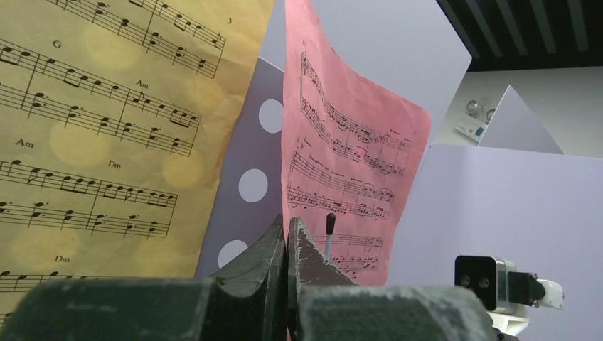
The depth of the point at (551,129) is 187 centimetres.
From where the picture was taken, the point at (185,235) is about 16 centimetres away.
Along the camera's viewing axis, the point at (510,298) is 23 centimetres out.
